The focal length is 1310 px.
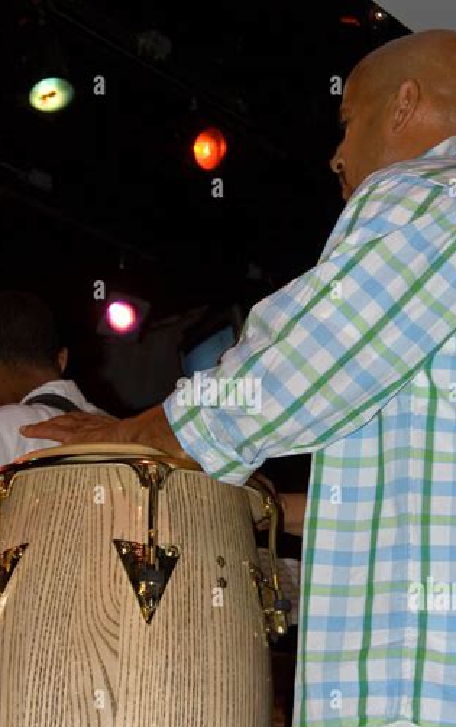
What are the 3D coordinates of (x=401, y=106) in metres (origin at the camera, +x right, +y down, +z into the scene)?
(0.21, -0.31, 1.61)

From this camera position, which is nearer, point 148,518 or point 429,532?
point 429,532

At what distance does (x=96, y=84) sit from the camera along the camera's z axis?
418 cm

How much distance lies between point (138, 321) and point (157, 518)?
3.88 metres

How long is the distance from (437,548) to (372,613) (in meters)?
0.09

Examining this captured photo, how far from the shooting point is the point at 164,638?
5.27 feet

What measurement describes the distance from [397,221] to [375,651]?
17.2 inches

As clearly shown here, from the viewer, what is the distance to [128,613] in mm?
1600

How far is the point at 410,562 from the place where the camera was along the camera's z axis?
1.31 metres

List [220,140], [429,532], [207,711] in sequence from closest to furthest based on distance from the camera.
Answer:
1. [429,532]
2. [207,711]
3. [220,140]

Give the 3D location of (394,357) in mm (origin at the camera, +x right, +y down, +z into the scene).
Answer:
(170, -6, 1343)

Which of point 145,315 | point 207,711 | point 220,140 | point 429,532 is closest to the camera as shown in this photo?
point 429,532

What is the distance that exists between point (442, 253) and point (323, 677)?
45 centimetres

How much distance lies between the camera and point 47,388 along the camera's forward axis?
2.95m

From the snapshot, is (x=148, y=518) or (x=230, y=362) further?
(x=148, y=518)

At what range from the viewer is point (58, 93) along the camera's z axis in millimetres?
4055

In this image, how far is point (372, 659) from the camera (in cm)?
130

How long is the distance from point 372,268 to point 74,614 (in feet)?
1.90

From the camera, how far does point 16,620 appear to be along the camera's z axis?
1626 mm

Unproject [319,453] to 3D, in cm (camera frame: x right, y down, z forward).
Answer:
(10, 10, 141)

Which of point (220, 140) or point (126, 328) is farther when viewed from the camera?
point (126, 328)

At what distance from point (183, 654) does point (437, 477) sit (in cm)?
46

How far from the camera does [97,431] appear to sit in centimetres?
175
